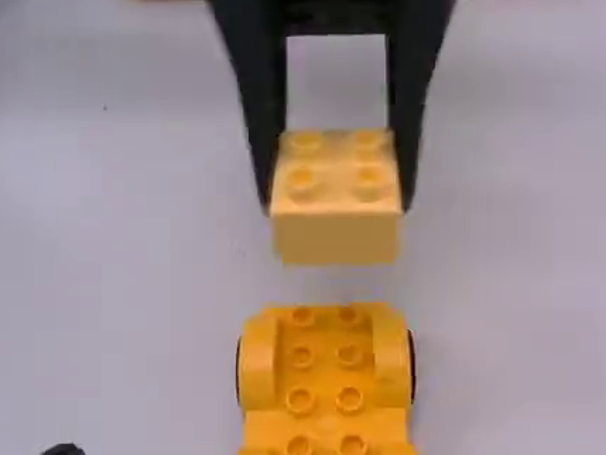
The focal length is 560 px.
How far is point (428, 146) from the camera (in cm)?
29.5
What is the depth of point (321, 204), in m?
0.136
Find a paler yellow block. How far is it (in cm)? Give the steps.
Location: (336, 212)
Opposite edges: (271, 197), (400, 197)
Apparent size = 400 - 271 = 129 px
True size: about 3.2 cm
Depth = focal length * true size / apparent size = 560 * 3.2 / 129 = 13.9 cm
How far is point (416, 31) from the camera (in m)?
0.140
